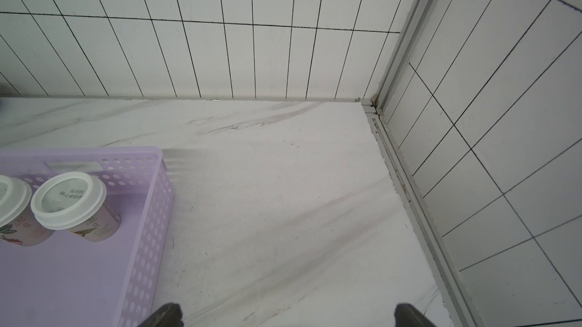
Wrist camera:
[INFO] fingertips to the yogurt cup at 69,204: 321 millimetres.
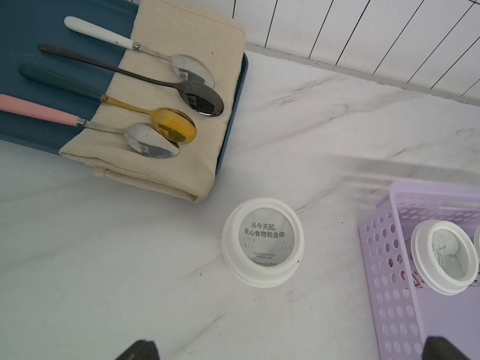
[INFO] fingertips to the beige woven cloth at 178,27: 385 millimetres.
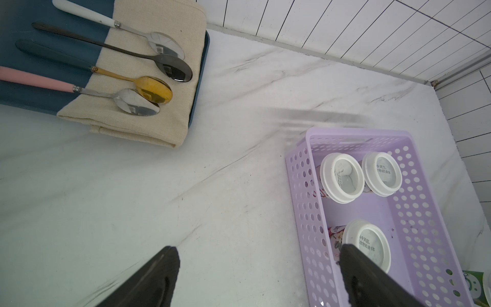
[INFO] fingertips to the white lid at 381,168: 299 millimetres.
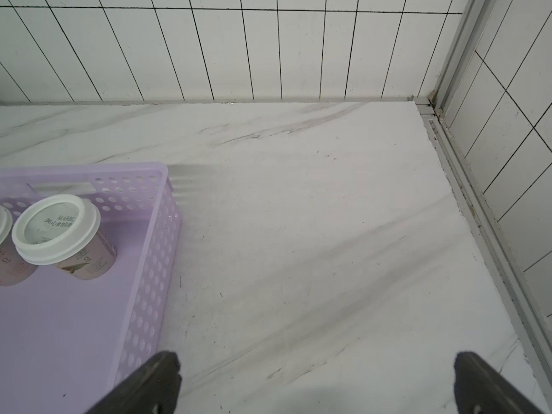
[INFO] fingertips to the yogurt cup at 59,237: 300 millimetres.
